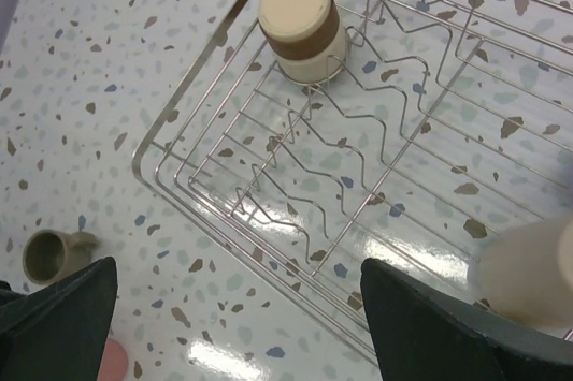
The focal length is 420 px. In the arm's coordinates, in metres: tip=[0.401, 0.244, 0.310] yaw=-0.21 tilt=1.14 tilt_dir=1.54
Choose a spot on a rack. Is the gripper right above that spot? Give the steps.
Rack: at (438, 146)
Going straight down, the gripper lands at: (344, 299)
Error right in the picture ≈ 0.099 m
Error up in the picture ≈ 0.146 m
Picture right, in the arm's axes = (cos(yaw), sin(yaw)) = (cos(-0.21), sin(-0.21)) = (0.978, -0.208)
Picture up, in the arm's axes = (-sin(yaw), cos(yaw)) = (0.208, 0.978)
Move = error right · picture right + error up · picture up = 0.099 · (0.978, -0.208) + 0.146 · (0.208, 0.978) = (0.127, 0.122) m
New position = tip + move = (0.401, 0.244) + (0.127, 0.122) = (0.528, 0.366) m
Distance to move = √(0.127² + 0.122²) = 0.176 m
Lined up (within 0.02 m)? 0.176 ≥ 0.02, so no
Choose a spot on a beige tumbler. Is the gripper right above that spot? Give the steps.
Beige tumbler: at (528, 267)
Going straight down, the gripper lands at: (344, 299)
Error right in the picture ≈ 0.133 m
Error up in the picture ≈ 0.014 m
Picture right, in the arm's axes = (cos(yaw), sin(yaw)) = (cos(-0.21), sin(-0.21)) = (0.978, -0.208)
Picture up, in the arm's axes = (-sin(yaw), cos(yaw)) = (0.208, 0.978)
Move = error right · picture right + error up · picture up = 0.133 · (0.978, -0.208) + 0.014 · (0.208, 0.978) = (0.133, -0.014) m
New position = tip + move = (0.401, 0.244) + (0.133, -0.014) = (0.534, 0.230) m
Distance to move = √(0.133² + (-0.014)²) = 0.134 m
Lined up (within 0.02 m)? 0.134 ≥ 0.02, so no
